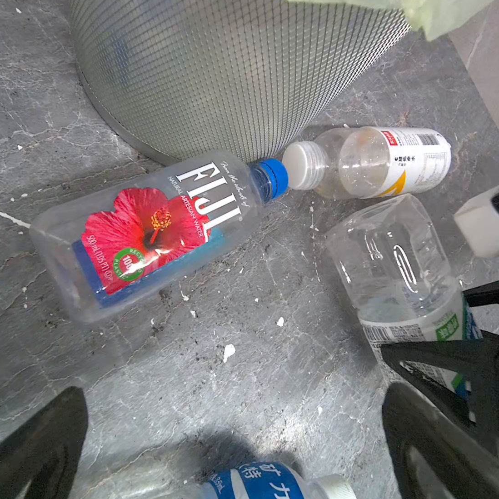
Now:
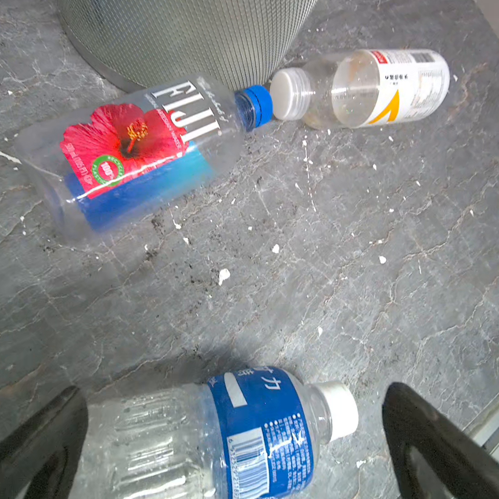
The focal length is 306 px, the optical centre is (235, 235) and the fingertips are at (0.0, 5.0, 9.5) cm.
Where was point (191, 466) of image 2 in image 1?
out of view
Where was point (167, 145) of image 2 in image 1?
[189, 234]
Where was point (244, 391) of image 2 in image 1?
out of view
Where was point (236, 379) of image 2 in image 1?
[244, 483]
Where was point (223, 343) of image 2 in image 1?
[225, 427]
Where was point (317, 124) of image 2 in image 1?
[325, 192]
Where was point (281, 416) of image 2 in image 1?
out of view
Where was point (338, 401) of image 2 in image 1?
out of view
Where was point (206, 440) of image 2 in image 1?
out of view
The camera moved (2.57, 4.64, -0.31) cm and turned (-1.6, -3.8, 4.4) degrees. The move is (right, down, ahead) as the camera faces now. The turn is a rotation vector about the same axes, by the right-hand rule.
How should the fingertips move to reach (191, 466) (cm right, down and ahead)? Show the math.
Same point in image 1: out of view, so can't triangulate
Estimated depth ≈ 14.2 cm
Right of the camera ≈ -2.1 cm
Down from the camera ≈ 10.0 cm
Offset = (right, down, depth) - fingertips = (-2.1, 10.0, 14.2) - (0.0, 5.0, 9.5) = (-2.1, 5.0, 4.7) cm
Between the fingers? no
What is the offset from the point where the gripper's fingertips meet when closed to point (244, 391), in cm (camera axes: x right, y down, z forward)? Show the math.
Same point in image 1: out of view, so can't triangulate
Estimated depth ≈ 16.6 cm
Right of the camera ≈ 0.5 cm
Down from the camera ≈ 7.9 cm
Offset = (right, down, depth) - fingertips = (0.5, 7.9, 16.6) - (0.0, 5.0, 9.5) = (0.5, 2.9, 7.1) cm
Between the fingers? no
